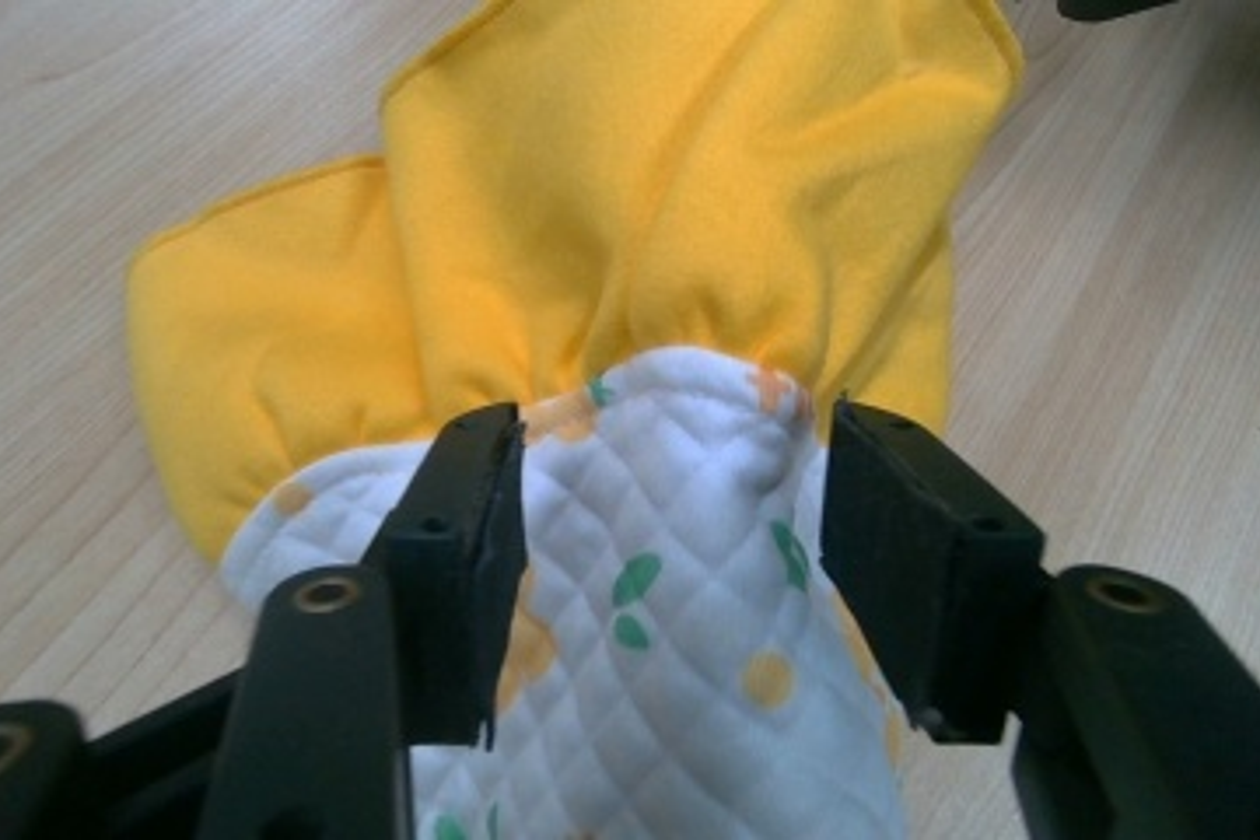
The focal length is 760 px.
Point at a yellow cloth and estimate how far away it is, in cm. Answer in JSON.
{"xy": [761, 152], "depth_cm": 13.7}
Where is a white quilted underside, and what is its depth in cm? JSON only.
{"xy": [694, 726], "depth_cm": 8.7}
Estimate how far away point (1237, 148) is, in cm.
22.8
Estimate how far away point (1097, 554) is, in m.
0.181
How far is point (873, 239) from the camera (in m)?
0.142
